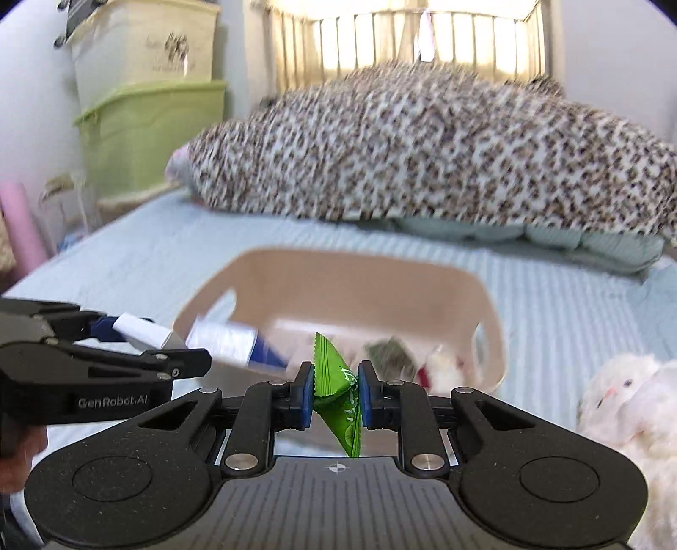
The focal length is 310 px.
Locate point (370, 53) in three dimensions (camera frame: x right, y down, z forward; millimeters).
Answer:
(218, -1544, 1550)

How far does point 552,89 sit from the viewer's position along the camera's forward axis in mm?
841

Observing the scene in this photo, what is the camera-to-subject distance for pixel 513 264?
581 millimetres

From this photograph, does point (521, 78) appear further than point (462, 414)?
Yes

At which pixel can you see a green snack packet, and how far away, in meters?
[334, 380], 0.126 meters

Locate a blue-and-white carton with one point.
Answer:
[233,345]

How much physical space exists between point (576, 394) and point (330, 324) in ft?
1.15

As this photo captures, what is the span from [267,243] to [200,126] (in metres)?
1.00

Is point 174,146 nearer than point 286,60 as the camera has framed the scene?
Yes

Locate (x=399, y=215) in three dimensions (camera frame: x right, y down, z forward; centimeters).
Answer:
(14.2, -18.5, 68.3)

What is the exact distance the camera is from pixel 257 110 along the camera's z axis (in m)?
1.41

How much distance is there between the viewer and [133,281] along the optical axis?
56.7cm

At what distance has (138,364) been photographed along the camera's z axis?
0.382 feet

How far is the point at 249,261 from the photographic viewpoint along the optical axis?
397 millimetres

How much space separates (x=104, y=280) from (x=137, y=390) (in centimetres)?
66.1

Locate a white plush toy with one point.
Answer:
(626, 407)

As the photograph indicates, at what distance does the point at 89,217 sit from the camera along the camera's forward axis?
39.61 inches

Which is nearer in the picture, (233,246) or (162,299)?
(162,299)

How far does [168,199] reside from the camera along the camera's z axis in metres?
1.08

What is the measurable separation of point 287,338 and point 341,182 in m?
0.42
